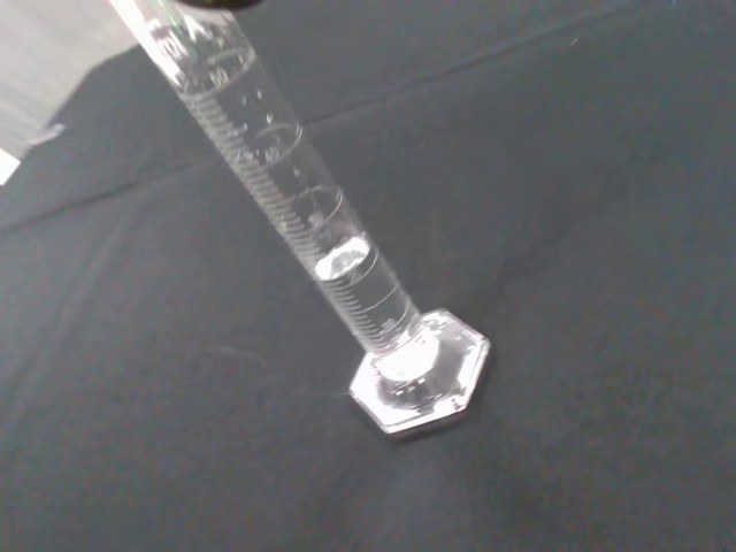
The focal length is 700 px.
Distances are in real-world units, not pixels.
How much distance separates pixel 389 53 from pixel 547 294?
302 millimetres

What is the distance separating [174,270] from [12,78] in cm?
185.4

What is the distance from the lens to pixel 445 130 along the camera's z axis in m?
0.429

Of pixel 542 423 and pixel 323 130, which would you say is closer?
pixel 542 423

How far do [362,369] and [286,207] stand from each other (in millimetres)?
108

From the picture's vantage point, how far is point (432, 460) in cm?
27.0

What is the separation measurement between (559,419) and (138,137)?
51.5 cm

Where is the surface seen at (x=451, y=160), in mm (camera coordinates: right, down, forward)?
(46, -67, 404)

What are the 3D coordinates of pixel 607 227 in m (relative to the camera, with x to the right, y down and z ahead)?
(0.105, -0.022, 0.314)

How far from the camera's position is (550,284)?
0.305 meters

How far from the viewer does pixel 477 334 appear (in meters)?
0.298

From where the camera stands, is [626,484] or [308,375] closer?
[626,484]

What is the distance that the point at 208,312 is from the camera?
1.336ft

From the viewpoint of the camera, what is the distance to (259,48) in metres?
0.669

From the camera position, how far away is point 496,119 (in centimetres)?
41.2

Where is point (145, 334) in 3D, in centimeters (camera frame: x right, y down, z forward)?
(-13.5, 3.4, 42.1)

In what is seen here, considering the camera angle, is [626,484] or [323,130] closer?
[626,484]

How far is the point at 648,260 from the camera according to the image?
0.291 metres

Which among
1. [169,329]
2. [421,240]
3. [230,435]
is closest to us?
[230,435]

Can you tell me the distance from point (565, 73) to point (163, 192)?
1.010 feet

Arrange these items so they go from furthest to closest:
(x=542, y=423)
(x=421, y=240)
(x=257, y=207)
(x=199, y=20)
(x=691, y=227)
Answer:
(x=257, y=207)
(x=421, y=240)
(x=691, y=227)
(x=542, y=423)
(x=199, y=20)

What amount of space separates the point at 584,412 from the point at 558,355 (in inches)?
1.12

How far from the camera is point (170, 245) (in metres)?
0.483
